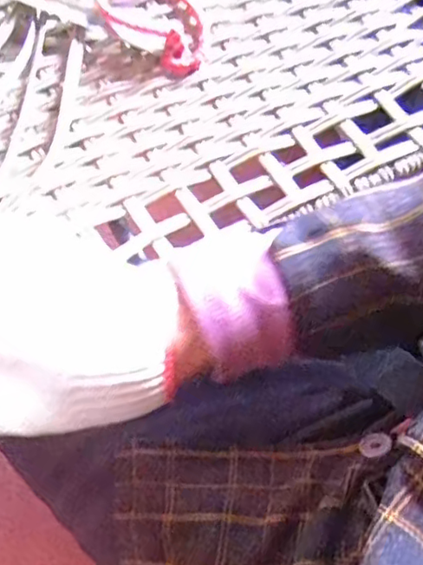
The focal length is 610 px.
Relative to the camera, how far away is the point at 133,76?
15.16 inches

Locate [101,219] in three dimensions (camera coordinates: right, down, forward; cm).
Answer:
(-6.0, -3.5, 33.7)

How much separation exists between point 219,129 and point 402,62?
126mm

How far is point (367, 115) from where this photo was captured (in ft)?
1.214

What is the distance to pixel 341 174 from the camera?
0.348 metres

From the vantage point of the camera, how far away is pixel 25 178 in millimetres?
347

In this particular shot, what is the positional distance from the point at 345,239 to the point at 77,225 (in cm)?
14.5

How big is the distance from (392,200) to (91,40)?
0.732 ft

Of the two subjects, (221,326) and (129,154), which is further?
(129,154)

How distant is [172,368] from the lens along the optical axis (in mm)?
263

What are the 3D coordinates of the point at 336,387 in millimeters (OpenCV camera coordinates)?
(86, 72, 420)

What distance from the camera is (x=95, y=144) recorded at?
0.359 metres

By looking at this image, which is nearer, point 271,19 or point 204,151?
point 204,151

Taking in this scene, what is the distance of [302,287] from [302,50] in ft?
0.647

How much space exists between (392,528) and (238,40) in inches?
12.05

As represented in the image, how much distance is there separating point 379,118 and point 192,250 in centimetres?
14.4

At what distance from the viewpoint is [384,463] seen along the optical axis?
0.323 metres

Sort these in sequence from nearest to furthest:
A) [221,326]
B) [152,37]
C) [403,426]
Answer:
[221,326], [403,426], [152,37]

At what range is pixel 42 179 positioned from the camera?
1.137 ft

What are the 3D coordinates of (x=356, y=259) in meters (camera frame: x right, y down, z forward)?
(0.064, -0.010, 0.270)

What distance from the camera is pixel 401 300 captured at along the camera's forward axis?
28.0 cm

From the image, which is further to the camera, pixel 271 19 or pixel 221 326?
pixel 271 19

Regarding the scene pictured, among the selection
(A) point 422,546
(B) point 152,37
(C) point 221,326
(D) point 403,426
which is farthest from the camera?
(B) point 152,37
